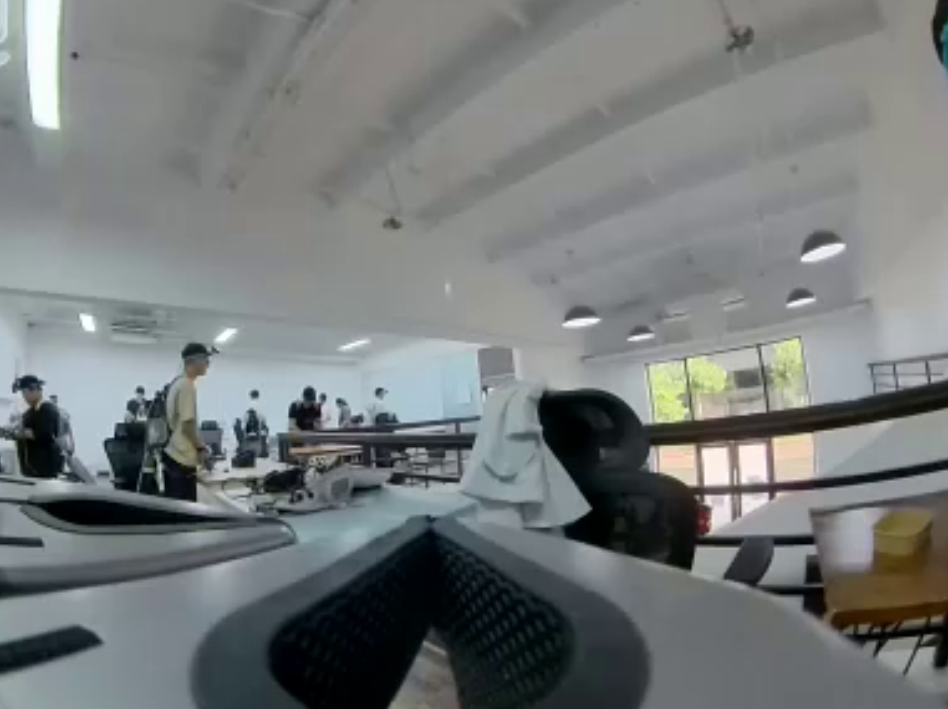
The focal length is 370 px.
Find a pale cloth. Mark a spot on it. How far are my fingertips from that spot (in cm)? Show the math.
Where the fingertips would meet: at (407, 515), depth ≈ 10.7 cm
Pale cloth: at (513, 456), depth ≈ 66.6 cm
Ahead = object depth - fingertip depth = 66.6 - 10.7 = 55.9 cm
Right of the fingertips ≈ 16.0 cm
Down from the fingertips ≈ 16.4 cm
Total distance = sqrt(ahead^2 + right^2 + down^2) = sqrt(55.9^2 + 16.0^2 + 16.4^2) = 60.4 cm
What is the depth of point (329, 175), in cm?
417.9
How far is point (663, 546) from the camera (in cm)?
56.4
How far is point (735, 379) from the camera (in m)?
6.037
